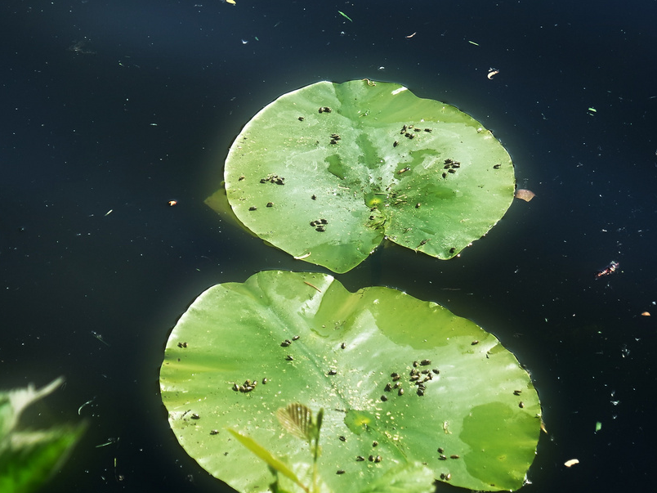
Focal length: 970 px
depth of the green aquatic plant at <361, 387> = 0.715 metres
